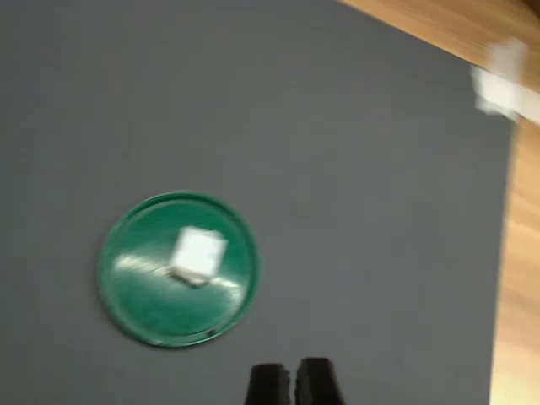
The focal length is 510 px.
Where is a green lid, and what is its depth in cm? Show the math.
Position in the image: (143, 313)
Edge pixels: (99, 286), (257, 254)
Size in the image = √((257 − 99)² + (286 − 254)²) = 161 px
Real size ≈ 8.9 cm
Depth = focal length × real size ÷ size in the image = 510 × 8.9 ÷ 161 = 28.2 cm
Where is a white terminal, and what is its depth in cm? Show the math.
Position in the image: (198, 254)
Edge pixels: (188, 283), (206, 230)
Size in the image = √((206 − 188)² + (283 − 230)²) = 56 px
Real size ≈ 3.3 cm
Depth = focal length × real size ÷ size in the image = 510 × 3.3 ÷ 56 = 30.1 cm
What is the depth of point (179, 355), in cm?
27.2
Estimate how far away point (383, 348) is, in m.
0.303
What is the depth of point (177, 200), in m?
0.305
